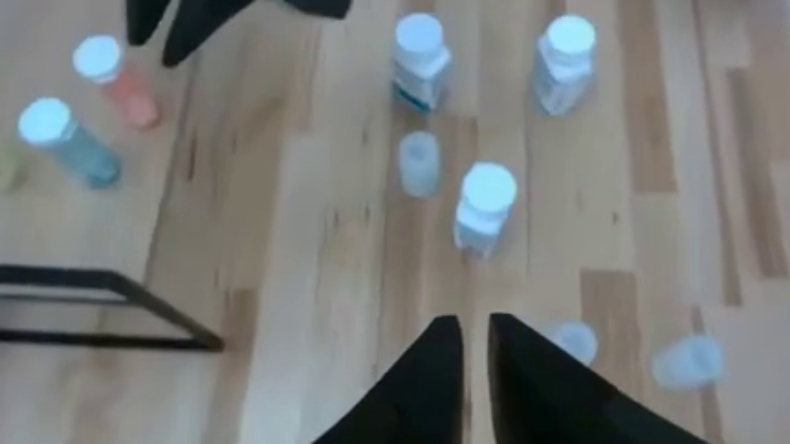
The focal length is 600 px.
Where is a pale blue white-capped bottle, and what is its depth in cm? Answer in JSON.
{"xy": [52, 131], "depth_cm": 31.0}
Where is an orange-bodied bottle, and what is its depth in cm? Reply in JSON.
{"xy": [101, 66], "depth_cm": 32.3}
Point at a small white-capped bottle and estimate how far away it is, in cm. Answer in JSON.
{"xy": [565, 57], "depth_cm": 48.4}
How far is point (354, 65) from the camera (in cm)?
57.5
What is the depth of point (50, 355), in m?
0.474
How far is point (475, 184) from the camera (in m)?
0.436
